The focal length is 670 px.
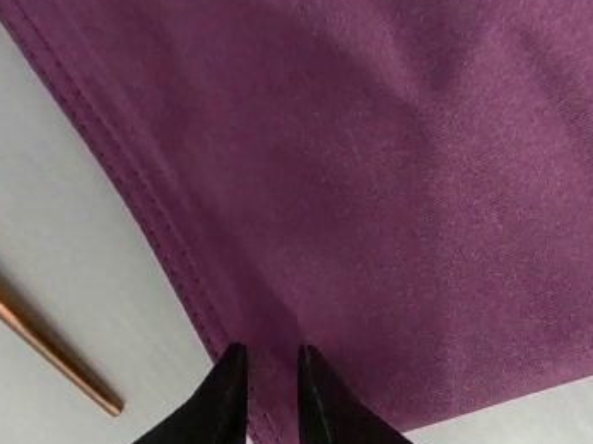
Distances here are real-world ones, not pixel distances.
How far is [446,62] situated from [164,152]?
62 mm

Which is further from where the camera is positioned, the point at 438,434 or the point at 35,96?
the point at 438,434

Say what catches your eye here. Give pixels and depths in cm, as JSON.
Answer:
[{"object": "napkin", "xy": [472, 91], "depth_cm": 13.6}]

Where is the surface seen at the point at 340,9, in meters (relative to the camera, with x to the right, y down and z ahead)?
(0.008, -0.040, 0.132)

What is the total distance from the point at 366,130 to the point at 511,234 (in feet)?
0.128

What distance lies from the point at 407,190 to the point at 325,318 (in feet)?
0.122

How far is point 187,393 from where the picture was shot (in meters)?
0.179

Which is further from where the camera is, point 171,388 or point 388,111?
point 171,388

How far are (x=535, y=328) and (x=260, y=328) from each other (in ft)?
0.212

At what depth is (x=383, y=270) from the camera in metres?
0.153

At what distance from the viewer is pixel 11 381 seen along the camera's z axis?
18.7 centimetres

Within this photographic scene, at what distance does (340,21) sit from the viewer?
0.437ft

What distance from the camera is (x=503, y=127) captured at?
138mm

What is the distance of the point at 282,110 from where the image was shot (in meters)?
0.142

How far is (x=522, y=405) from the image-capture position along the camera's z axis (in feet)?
0.540

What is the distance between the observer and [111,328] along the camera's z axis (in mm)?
174

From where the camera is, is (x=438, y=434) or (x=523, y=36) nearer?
(x=523, y=36)

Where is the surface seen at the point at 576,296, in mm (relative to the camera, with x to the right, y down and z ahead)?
(63, 17, 150)
